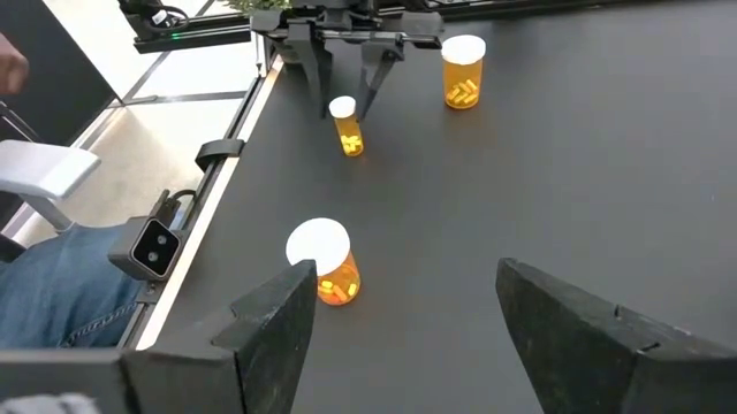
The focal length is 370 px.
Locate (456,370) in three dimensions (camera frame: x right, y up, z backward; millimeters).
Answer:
(61, -114, -261)

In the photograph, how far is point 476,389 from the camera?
0.827 feet

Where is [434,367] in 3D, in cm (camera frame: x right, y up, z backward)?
(4.6, -11.3, -26.5)

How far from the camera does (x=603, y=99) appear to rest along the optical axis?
1.319 ft

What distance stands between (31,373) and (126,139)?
2367 mm

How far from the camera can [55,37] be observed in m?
1.860

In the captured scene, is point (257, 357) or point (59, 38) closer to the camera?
point (257, 357)

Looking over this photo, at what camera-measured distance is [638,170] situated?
0.338 m

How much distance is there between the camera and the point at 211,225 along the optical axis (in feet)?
1.260

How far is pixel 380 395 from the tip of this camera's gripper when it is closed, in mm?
188

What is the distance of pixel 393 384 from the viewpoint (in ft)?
0.862

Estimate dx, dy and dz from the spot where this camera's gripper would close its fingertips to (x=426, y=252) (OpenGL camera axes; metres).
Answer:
(0.038, -0.019, -0.214)

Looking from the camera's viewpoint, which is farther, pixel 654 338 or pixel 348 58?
pixel 348 58

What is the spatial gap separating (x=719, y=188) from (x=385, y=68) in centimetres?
30.7

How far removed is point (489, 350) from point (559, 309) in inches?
8.33

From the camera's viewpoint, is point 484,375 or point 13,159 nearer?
point 484,375

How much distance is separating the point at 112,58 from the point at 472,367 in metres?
3.241

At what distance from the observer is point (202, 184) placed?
425 millimetres

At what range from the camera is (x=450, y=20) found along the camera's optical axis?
0.554m

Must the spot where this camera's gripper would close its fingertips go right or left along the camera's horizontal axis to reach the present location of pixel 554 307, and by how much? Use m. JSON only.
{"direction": "right", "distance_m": 0.028}

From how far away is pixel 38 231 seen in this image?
5.343 ft

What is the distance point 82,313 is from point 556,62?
2.506 ft

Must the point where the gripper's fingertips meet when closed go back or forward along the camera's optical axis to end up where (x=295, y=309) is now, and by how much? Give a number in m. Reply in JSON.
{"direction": "back", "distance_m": 0.025}

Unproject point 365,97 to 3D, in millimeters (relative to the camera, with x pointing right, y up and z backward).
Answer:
(-4, 106, -354)

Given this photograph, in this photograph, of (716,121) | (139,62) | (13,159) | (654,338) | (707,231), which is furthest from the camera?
(139,62)

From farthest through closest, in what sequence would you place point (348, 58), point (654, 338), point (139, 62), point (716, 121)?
point (139, 62)
point (348, 58)
point (716, 121)
point (654, 338)

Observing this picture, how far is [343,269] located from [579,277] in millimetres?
182
